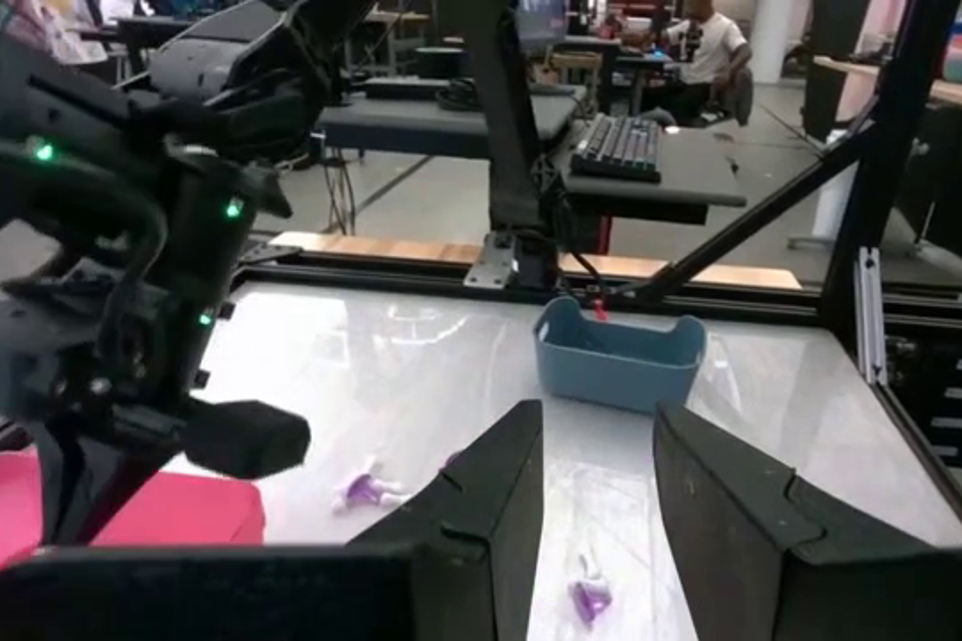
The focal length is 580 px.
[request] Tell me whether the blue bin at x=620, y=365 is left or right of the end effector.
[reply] Right.
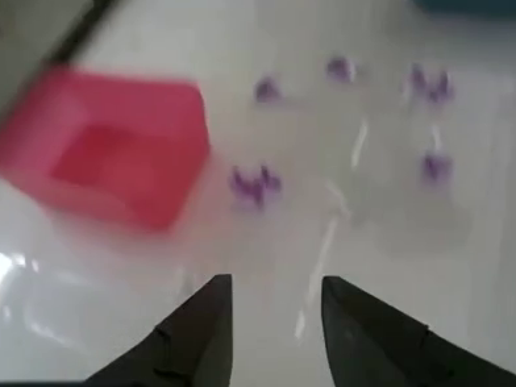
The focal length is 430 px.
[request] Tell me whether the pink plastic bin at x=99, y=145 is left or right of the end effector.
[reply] Left.
